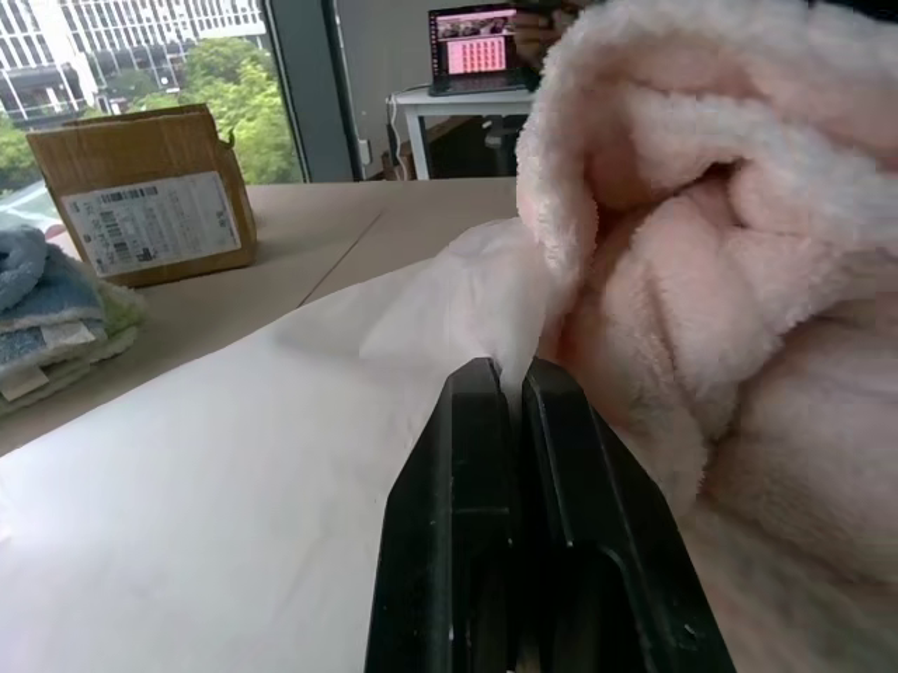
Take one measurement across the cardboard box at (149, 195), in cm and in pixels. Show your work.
True span ≈ 14.2 cm
Opposite edges: (61, 214), (241, 176)
Apparent span = √((241 − 61)² + (214 − 176)²) = 184 px
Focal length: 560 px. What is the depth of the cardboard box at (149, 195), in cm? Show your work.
Depth = focal length × true span / apparent span = 560 × 14.2 / 184 = 43.2 cm
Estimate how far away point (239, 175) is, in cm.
47.6
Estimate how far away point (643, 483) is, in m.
0.065
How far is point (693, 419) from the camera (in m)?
0.088
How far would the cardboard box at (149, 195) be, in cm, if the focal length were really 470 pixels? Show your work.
Depth = focal length × true span / apparent span = 470 × 14.2 / 184 = 36.3 cm
